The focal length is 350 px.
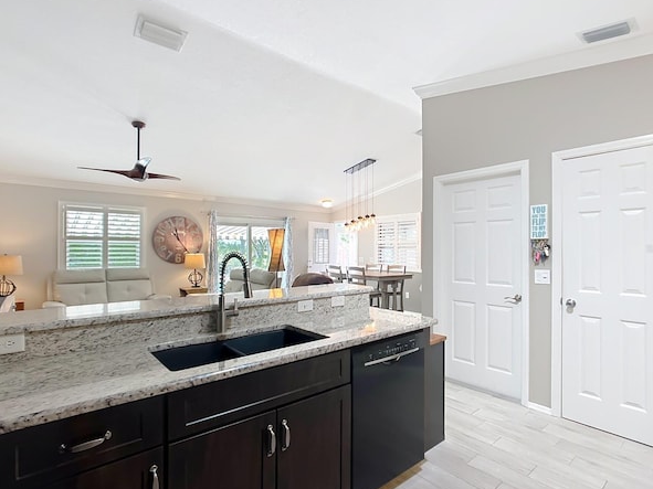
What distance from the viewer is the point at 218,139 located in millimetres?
4768

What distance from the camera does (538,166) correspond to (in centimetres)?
287

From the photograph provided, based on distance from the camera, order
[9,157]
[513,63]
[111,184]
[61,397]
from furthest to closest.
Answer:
1. [111,184]
2. [9,157]
3. [513,63]
4. [61,397]

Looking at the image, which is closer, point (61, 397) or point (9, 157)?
point (61, 397)

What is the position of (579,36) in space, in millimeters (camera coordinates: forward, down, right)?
(2444, -1469, 1791)

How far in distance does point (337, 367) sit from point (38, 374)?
1.13 metres

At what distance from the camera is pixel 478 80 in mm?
3206

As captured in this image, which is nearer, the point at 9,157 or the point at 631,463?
the point at 631,463

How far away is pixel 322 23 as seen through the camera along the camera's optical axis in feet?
8.36

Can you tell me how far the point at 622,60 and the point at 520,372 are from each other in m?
2.55

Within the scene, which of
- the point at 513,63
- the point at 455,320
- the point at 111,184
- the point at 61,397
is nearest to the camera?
the point at 61,397

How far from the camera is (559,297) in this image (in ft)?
9.05

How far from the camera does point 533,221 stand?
2.88 m

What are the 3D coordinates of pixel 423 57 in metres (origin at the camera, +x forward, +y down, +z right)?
(2.93, -1.57, 0.82)

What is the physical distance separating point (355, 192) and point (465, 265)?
186 inches

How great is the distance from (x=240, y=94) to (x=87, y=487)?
3577 millimetres

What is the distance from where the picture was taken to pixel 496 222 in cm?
321

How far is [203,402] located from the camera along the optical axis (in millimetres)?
1231

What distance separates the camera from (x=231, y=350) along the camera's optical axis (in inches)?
67.5

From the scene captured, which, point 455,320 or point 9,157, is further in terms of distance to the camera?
point 9,157

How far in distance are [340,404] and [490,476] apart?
1.18 m

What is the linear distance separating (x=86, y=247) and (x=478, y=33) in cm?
625

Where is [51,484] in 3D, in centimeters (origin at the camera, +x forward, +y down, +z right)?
(97, 66, -76)
